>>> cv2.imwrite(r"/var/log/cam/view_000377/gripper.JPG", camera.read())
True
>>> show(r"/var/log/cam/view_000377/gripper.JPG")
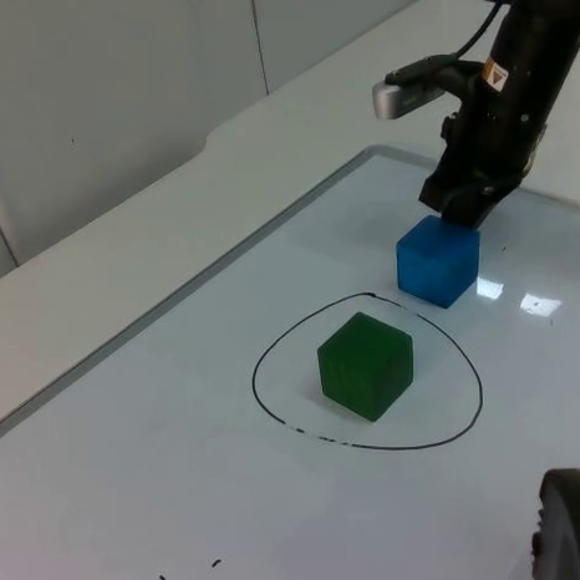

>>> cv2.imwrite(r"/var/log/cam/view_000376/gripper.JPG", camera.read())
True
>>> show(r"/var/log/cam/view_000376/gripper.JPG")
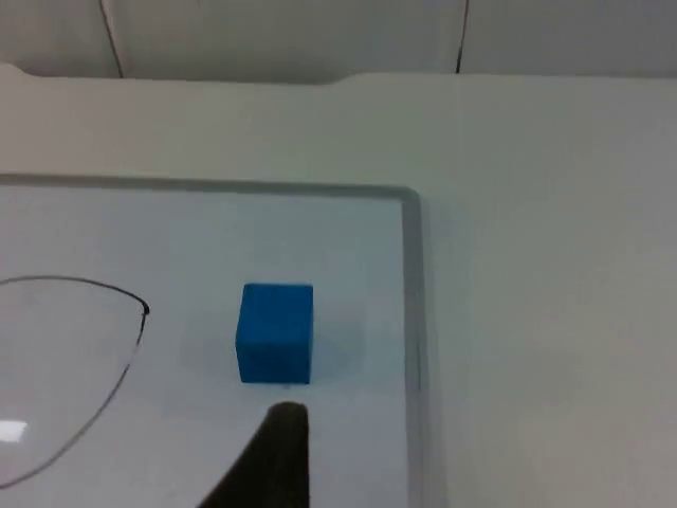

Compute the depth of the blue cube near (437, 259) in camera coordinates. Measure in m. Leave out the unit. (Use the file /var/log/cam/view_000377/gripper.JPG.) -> 0.601
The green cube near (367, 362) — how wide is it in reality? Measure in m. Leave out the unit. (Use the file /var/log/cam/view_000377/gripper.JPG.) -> 0.071
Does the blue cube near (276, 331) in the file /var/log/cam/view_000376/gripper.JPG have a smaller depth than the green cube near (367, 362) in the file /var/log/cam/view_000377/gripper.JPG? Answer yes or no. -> yes
